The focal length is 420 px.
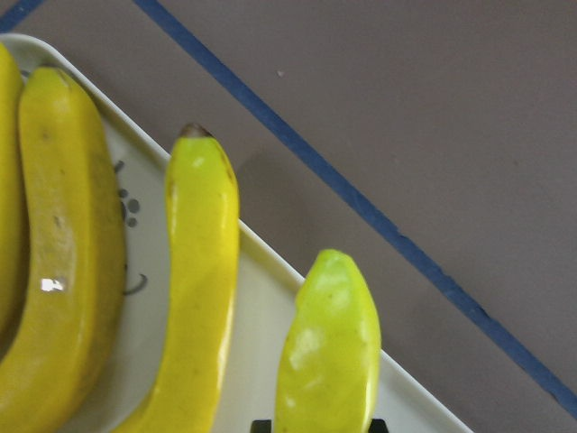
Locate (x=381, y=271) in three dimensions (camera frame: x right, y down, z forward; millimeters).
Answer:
(51, 29, 230)

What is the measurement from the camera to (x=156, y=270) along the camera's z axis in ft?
0.721

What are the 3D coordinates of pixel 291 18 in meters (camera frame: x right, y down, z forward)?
(0.002, -0.115, 0.241)

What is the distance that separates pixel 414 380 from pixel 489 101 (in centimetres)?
16.3

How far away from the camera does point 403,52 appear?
0.243m

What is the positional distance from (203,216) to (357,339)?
0.275 feet

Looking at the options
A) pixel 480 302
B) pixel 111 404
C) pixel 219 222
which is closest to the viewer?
pixel 219 222

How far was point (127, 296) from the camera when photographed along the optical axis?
0.713 ft

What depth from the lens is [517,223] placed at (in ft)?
0.779

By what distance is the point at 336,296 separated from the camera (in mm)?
135

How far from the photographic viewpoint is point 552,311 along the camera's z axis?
0.234m

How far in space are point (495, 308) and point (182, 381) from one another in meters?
0.169

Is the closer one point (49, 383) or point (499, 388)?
point (49, 383)

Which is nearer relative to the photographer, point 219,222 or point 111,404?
point 219,222

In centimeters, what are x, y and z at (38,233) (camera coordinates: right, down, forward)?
(-10.9, 0.6, 18.2)

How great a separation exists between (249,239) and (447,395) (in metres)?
0.135

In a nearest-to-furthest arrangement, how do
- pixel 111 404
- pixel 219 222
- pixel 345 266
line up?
pixel 345 266
pixel 219 222
pixel 111 404

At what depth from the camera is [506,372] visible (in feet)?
0.749

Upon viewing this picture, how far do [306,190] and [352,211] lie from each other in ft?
0.090

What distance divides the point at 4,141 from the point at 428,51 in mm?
225

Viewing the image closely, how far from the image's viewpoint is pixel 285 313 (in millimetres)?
222

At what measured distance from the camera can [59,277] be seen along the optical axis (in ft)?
0.593
